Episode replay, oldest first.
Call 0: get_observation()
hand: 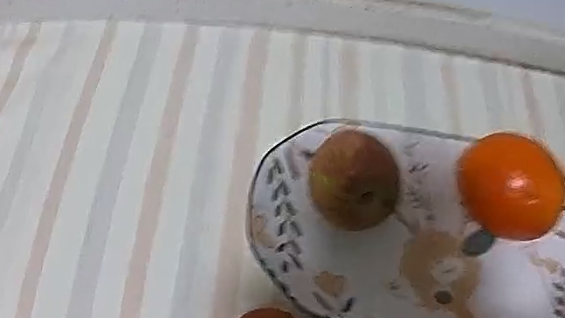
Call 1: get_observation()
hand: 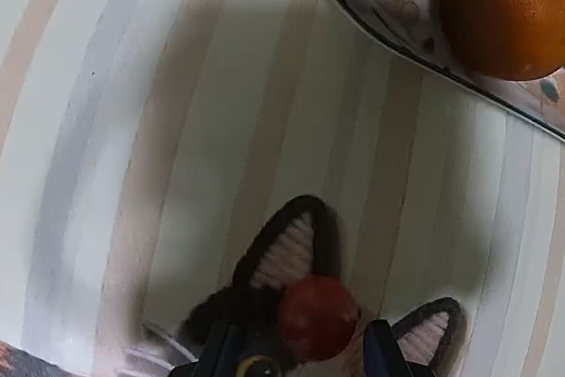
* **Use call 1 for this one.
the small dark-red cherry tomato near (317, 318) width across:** 2.7cm
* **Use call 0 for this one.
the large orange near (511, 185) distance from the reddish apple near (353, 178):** 10.7cm
